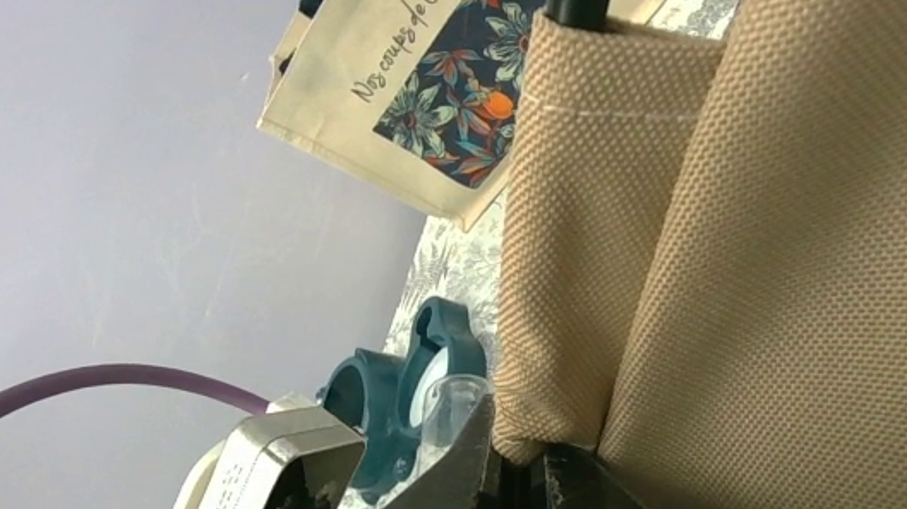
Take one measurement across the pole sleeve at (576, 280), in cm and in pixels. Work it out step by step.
Actual span: about 6.4 cm
Endpoints: (541, 444), (630, 30)
Apparent span = sqrt((630 - 541)^2 + (444 - 30)^2) = 423 px
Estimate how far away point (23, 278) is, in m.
0.716
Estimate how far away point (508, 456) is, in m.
0.115
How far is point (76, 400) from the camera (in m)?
0.738
